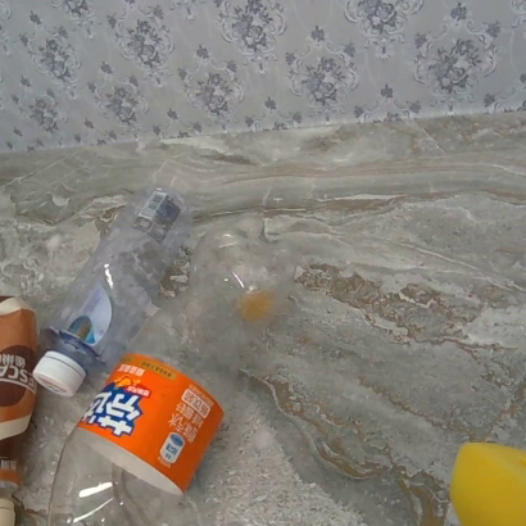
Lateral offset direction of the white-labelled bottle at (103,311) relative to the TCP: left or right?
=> left
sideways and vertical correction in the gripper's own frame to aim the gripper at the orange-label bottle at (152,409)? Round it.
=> 0.03m left; 0.10m down
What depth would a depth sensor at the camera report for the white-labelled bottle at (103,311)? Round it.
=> 0.35m
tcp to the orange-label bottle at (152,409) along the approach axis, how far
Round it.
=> 0.14m
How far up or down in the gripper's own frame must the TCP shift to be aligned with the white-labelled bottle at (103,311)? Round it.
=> 0.10m down
